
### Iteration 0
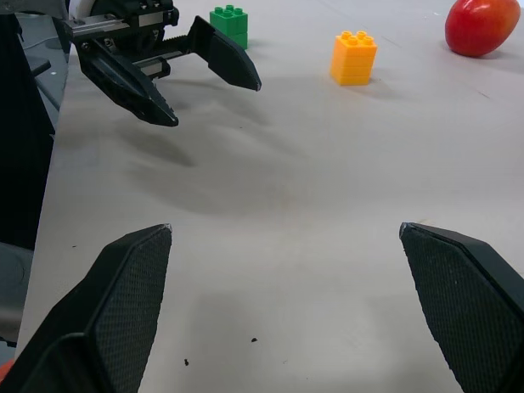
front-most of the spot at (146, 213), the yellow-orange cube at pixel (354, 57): the spot at (146, 213)
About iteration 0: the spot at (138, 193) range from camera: 8.0 inches
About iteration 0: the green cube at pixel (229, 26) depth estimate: 14.2 inches

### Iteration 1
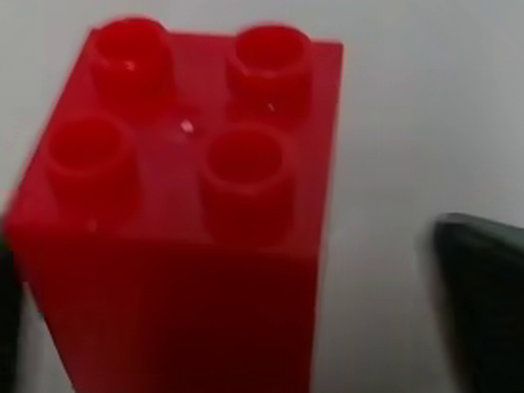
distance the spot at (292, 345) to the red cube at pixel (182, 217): 0.7 inches

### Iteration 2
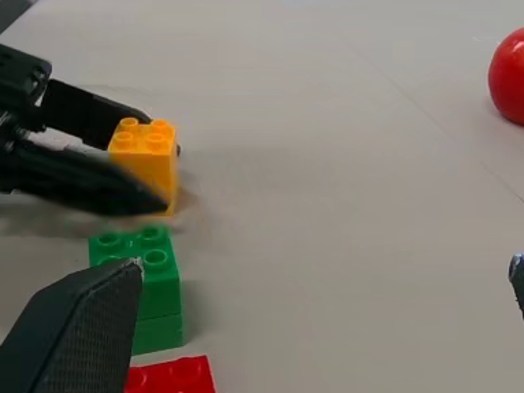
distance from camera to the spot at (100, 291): 3.2 inches
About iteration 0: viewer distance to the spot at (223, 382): 4.9 inches
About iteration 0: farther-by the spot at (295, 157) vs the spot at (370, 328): 3.8 inches
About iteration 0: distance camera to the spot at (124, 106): 8.1 inches
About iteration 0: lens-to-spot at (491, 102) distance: 12.7 inches
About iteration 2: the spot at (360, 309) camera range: 9.3 inches
